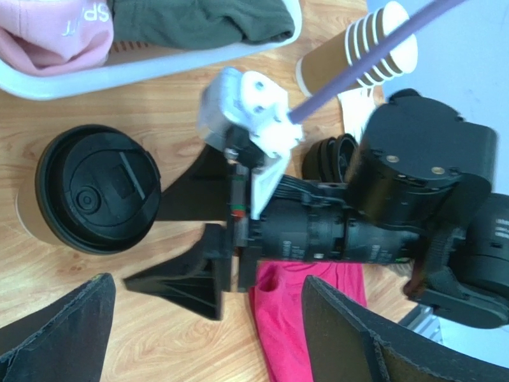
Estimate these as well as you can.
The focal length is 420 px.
(1) the capped cup, width
I need it in cm.
Solution: 8.3cm.
(2) Depth reading at the capped cup? I need it in cm.
Solution: 26.9cm.
